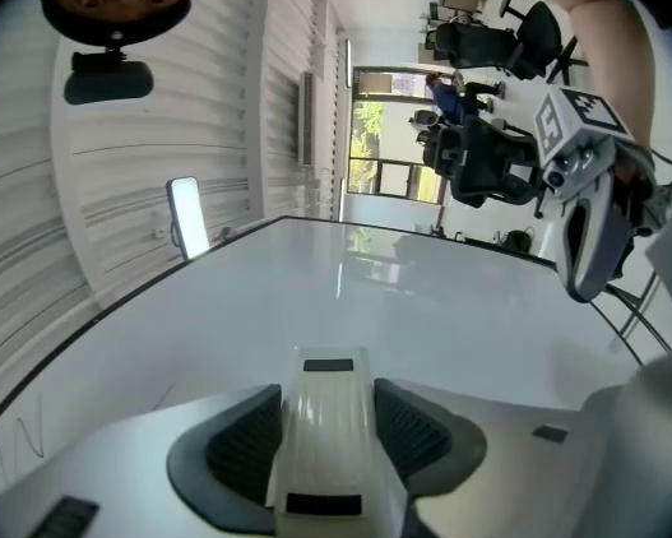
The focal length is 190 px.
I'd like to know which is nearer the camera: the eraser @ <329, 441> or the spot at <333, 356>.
eraser @ <329, 441>
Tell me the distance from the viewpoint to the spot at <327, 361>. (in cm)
10.2
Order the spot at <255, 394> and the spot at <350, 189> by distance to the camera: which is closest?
spot at <255, 394>
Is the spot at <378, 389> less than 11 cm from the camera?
yes
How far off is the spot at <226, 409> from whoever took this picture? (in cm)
5.7
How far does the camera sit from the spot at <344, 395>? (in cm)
9.0
